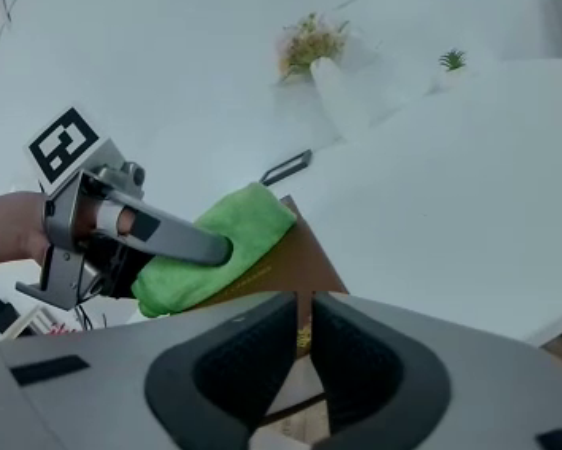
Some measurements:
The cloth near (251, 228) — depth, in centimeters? 20.1 cm
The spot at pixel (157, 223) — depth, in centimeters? 17.1 cm
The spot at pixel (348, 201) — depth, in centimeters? 31.1 cm
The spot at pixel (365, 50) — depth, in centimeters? 47.3 cm
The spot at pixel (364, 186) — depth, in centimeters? 31.6 cm
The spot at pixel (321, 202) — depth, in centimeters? 35.4 cm
